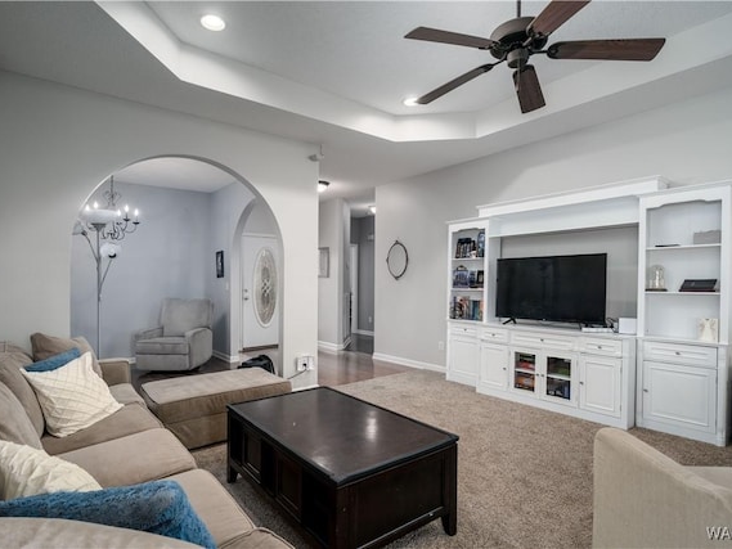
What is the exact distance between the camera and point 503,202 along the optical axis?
4.53 metres

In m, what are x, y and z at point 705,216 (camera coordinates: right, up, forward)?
(2.79, 0.48, 3.40)

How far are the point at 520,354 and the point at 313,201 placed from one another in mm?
2756

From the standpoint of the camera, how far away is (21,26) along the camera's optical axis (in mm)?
2320

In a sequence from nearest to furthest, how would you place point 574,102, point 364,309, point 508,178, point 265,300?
point 574,102 < point 508,178 < point 265,300 < point 364,309

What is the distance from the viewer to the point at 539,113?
3.86 metres

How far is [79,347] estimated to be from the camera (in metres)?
2.78

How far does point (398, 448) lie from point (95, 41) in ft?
9.91

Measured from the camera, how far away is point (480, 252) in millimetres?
4833

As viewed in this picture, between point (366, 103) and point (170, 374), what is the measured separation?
4.30m

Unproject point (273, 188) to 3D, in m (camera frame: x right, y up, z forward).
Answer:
(-0.97, 0.90, 4.20)

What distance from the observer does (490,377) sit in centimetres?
444

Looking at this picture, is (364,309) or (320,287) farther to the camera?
(364,309)

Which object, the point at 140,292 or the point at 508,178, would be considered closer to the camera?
the point at 508,178

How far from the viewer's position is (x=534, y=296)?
4.29 metres

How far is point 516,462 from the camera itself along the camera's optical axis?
2.80 meters

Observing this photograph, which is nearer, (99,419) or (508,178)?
(99,419)

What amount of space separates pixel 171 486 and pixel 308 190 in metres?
3.79

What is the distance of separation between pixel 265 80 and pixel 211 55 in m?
0.47

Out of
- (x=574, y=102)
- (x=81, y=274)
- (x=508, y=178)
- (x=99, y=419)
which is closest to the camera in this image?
(x=99, y=419)

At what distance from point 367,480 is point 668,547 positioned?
1.06 m

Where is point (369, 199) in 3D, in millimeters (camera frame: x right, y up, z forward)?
(64, 1398, 7555)

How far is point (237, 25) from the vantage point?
2.85m
